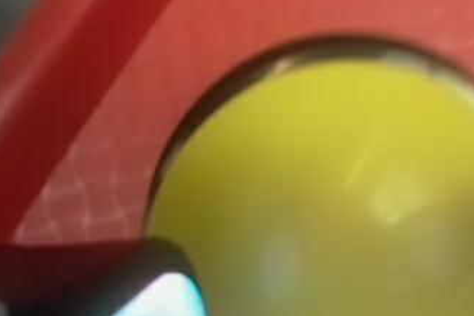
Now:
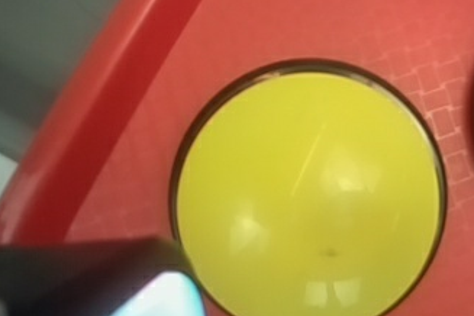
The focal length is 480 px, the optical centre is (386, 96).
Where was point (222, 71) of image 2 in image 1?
[242, 36]
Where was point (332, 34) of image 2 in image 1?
out of view
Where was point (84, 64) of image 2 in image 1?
[37, 8]
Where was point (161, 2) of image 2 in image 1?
out of view
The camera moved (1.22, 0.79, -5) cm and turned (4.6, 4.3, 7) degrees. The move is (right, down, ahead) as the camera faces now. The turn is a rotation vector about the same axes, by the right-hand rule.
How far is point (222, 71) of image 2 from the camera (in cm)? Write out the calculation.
Match in image 1: (242, 36)
Lens distortion: small
Without the rotation = (242, 36) rotated by (-4.6, -4.3, -7) degrees = (199, 94)
Disparity in x = 199 - 222 = -23 px
Pixels from centre = 199 - 386 = -187 px
Depth = (focal length * move right - pixels from centre * move ahead) / disparity = (480 * 1.22 - (-187) * (-5)) / (-23) = (585.6 - 935) / (-23) = -349.4 / (-23) = 15.2 cm
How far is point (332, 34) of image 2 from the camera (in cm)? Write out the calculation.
Match in image 1: out of view, so can't triangulate
Estimated depth: about 16.4 cm
